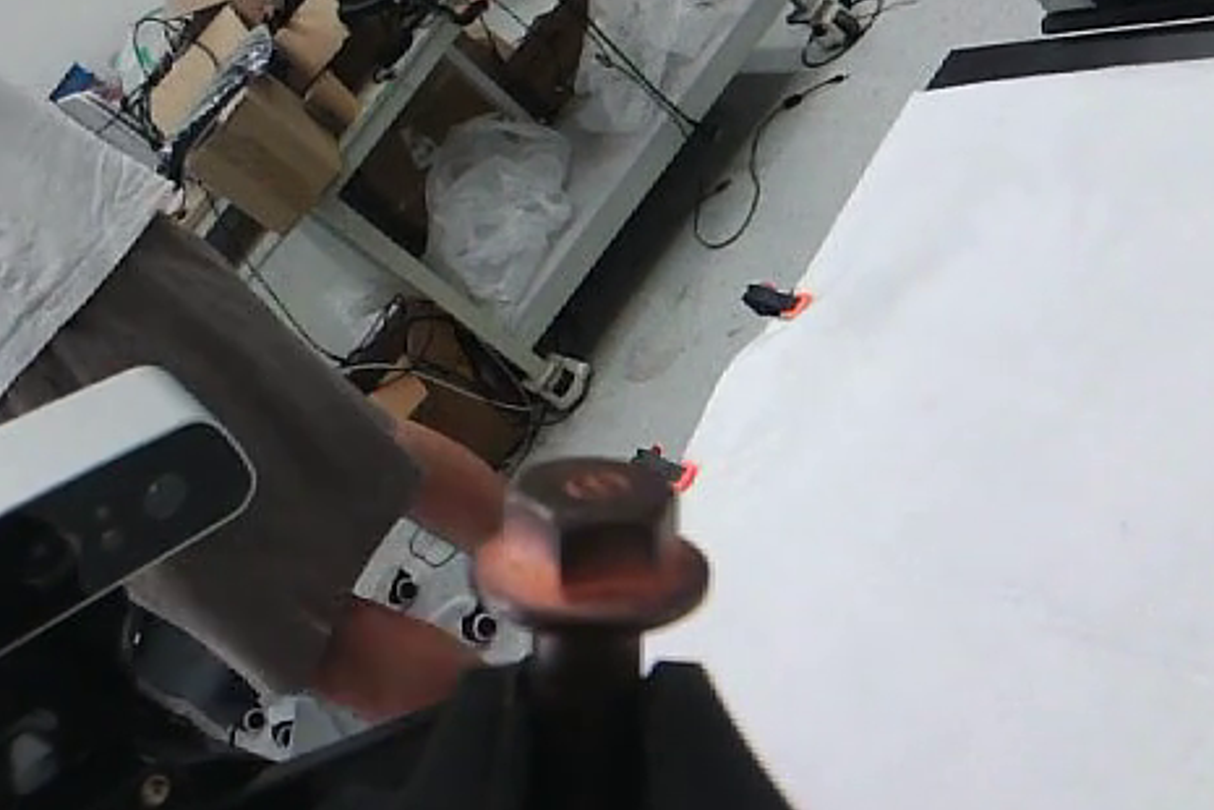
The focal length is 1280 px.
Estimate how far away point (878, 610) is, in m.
0.59
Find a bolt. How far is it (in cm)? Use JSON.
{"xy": [588, 563], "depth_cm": 10.0}
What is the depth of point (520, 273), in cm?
258.5
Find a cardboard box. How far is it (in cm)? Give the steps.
Location: (267, 158)
Edge pixels: (220, 118), (322, 195)
Size in the image = √((322 − 220)² + (195 − 118)²) = 128 px
Real size ≈ 21.1 cm
Depth = focal length × real size ÷ size in the image = 1280 × 21.1 ÷ 128 = 211.0 cm
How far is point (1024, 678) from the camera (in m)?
0.51
